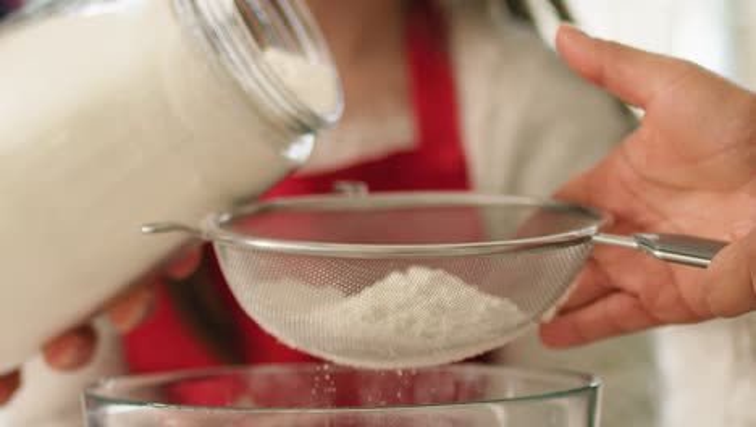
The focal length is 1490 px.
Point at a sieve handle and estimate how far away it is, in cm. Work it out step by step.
Location: (669, 246)
Endpoints: (593, 236), (718, 253)
Apparent size = √((718 − 593)² + (253 − 236)²) = 126 px
Actual size ≈ 5.3 cm
Distance from the camera = focal length × actual size / apparent size = 1490 × 5.3 / 126 = 62.7 cm
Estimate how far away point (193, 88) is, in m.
0.691
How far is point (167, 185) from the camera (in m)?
0.704
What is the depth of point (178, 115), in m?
0.694
